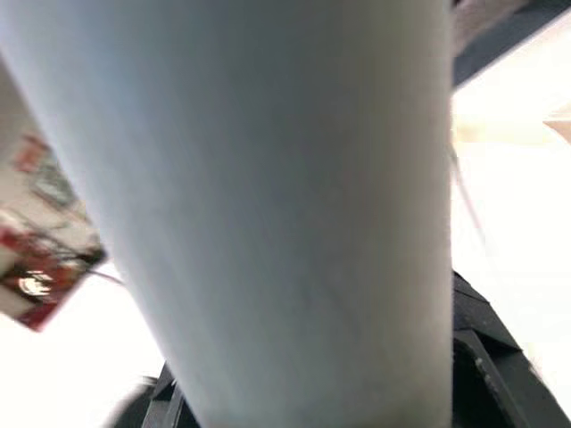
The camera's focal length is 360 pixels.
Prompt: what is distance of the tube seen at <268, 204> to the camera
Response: 0.045 m

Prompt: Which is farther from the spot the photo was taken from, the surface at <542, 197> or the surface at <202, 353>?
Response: the surface at <542, 197>

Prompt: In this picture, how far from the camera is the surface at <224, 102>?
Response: 0.041 m

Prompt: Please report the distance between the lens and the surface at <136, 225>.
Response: 0.049 m

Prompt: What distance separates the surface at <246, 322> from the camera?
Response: 0.052 m

